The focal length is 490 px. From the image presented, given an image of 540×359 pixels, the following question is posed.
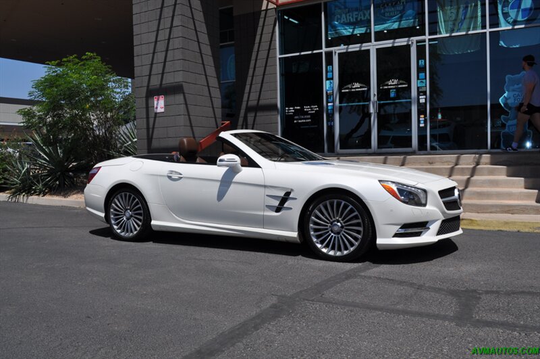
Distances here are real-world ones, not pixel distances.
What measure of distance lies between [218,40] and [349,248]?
28.4 ft

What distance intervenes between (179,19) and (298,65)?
3606 millimetres

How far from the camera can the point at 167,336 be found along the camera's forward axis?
3.39m

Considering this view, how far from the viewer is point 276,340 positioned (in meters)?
3.26

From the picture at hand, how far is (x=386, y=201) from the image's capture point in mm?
5035

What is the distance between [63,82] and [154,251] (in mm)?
7317

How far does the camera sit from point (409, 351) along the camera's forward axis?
3031 mm

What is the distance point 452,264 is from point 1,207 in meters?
9.97

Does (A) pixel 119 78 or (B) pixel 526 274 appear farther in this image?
(A) pixel 119 78

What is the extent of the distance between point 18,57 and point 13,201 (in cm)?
1498

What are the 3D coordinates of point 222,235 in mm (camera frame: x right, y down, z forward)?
(-603, 710, 6258)

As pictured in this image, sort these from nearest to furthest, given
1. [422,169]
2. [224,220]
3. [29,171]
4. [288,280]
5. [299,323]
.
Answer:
[299,323]
[288,280]
[224,220]
[422,169]
[29,171]

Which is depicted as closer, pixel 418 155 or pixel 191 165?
pixel 191 165

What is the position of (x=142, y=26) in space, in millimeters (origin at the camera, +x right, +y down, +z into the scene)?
(-3063, -3689, 11883)

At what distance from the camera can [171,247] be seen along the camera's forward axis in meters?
6.36

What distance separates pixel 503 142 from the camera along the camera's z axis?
11086mm

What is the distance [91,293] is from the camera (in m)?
4.40

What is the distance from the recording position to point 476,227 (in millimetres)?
7242

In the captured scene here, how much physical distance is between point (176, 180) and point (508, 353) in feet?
14.2

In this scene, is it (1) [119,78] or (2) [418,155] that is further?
(1) [119,78]

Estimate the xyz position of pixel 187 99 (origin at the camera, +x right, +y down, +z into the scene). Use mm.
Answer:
(-1893, -1838, 11391)

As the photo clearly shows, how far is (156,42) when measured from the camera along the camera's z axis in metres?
11.6

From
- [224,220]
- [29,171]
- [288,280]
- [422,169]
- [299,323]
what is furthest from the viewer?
[29,171]
